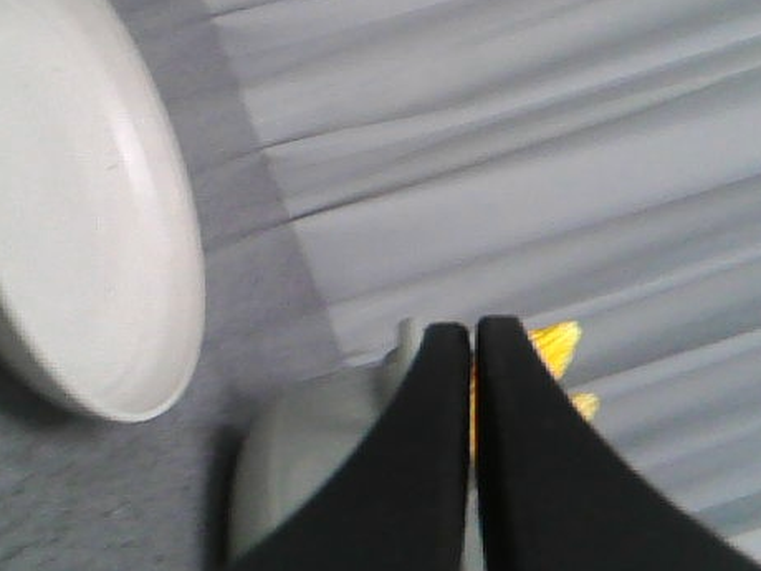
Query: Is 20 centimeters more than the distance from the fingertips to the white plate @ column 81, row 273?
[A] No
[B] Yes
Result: A
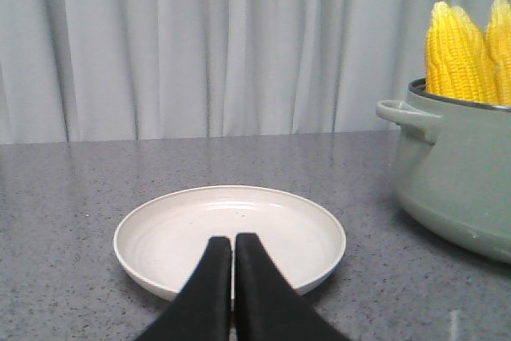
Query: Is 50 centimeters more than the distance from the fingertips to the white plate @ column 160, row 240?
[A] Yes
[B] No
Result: A
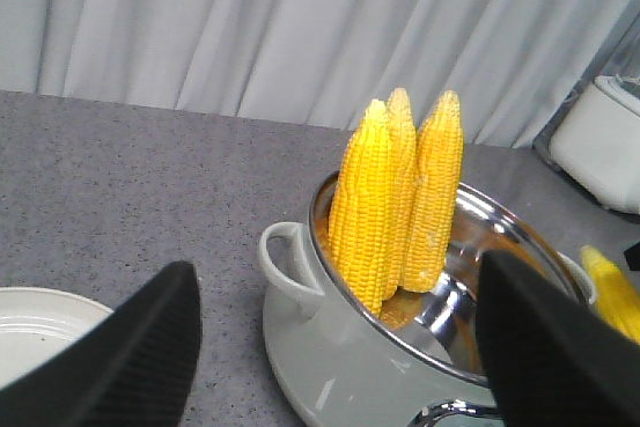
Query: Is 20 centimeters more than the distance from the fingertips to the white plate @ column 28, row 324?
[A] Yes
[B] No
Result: B
